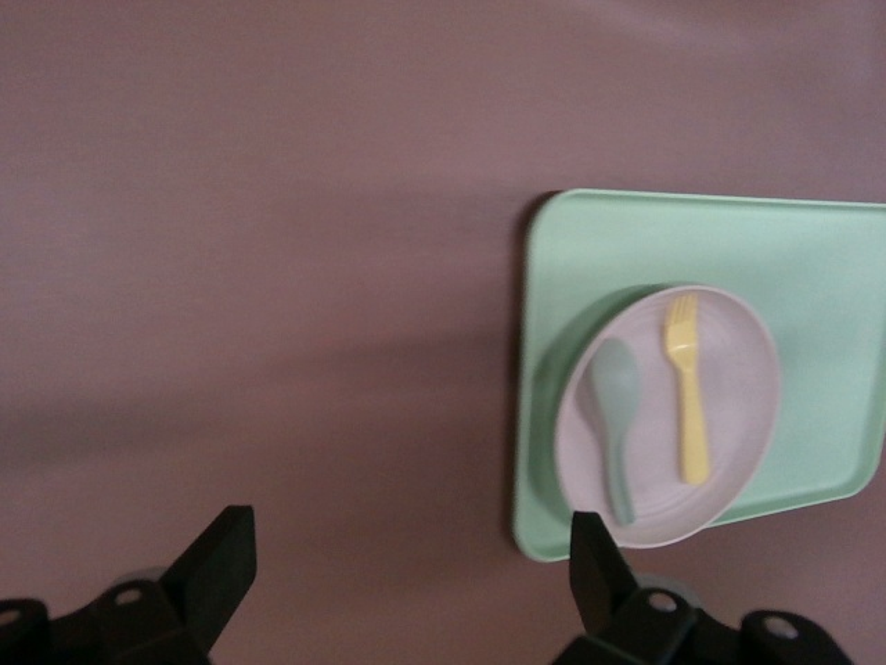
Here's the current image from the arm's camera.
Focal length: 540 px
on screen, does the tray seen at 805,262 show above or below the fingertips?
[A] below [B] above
[B]
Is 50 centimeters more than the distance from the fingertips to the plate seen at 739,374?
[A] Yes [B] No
[A]
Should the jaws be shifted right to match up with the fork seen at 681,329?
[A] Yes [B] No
[A]
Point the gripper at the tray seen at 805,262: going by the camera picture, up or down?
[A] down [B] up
[B]
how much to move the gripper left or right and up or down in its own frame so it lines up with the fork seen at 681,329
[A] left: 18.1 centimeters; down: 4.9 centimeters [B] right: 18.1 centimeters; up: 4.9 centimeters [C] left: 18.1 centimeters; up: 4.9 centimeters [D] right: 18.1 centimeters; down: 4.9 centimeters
[B]
